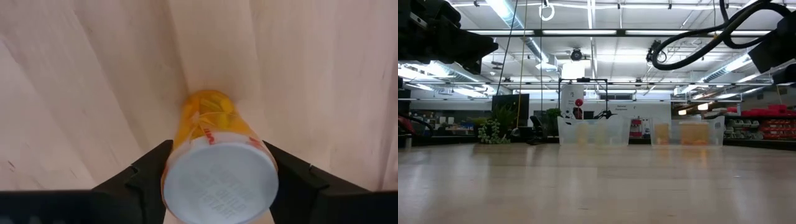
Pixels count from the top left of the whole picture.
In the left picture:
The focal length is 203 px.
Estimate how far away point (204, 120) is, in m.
0.086
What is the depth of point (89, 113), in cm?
12.9
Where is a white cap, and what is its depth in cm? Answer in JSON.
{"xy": [217, 180], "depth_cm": 7.3}
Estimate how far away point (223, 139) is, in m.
0.070
